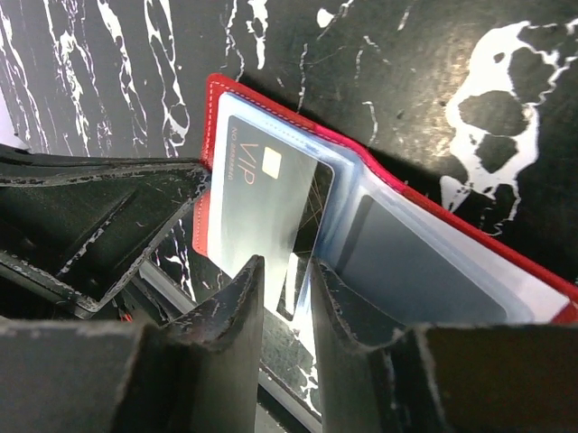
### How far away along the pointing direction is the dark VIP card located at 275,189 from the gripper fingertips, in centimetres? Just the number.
1.9

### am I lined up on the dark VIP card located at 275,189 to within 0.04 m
yes

